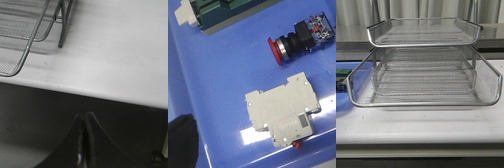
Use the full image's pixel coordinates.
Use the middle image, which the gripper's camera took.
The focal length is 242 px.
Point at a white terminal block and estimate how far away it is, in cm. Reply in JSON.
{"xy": [282, 108], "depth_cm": 26.3}
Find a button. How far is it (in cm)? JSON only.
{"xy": [300, 40], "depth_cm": 28.2}
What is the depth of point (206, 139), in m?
0.310
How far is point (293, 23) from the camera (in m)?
0.321
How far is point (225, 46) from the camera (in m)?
0.334
